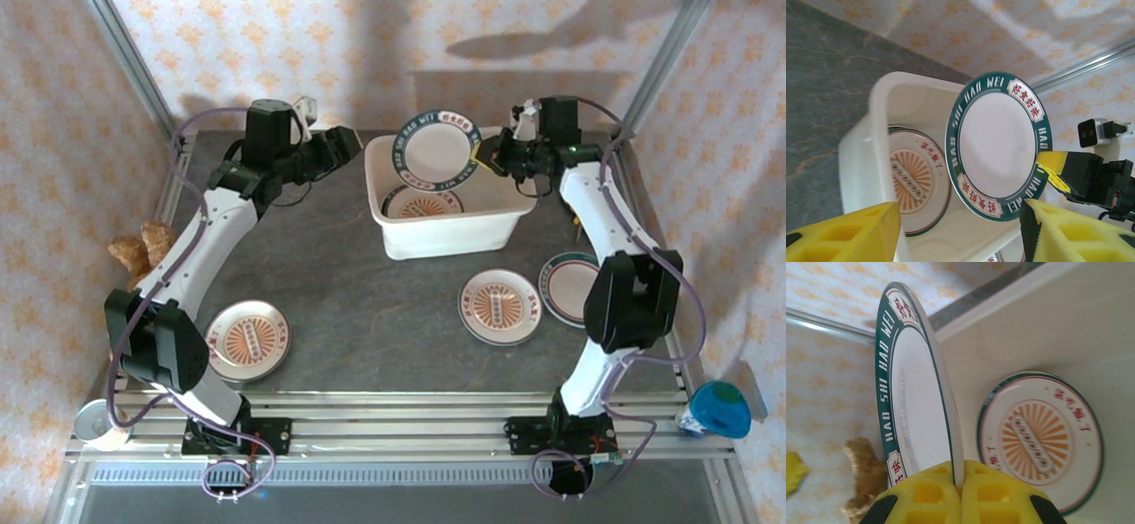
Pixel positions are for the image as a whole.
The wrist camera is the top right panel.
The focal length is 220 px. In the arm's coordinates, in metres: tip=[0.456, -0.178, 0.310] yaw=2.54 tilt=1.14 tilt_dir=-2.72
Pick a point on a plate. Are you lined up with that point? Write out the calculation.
Plate: pixel (998, 144)
Spot straight below the gripper: (792, 225)
Gap right in the image ≈ 0.157 m
Gap up in the image ≈ 0.095 m
Image right, in the arm's axes = (cos(yaw), sin(yaw)) = (cos(2.54), sin(2.54)) = (-0.824, 0.566)
Image up, in the arm's axes = (-sin(yaw), cos(yaw)) = (-0.566, -0.824)
Move = gap right × image right + gap up × image up = 0.157 × (-0.824, 0.566) + 0.095 × (-0.566, -0.824) = (-0.183, 0.011) m
Goal = tip + move = (0.456, -0.178) + (-0.183, 0.011) = (0.273, -0.167) m
Distance to move = √((-0.183)² + 0.011²) = 0.183 m
Lined up (within 0.02 m)? 0.183 ≥ 0.02, so no
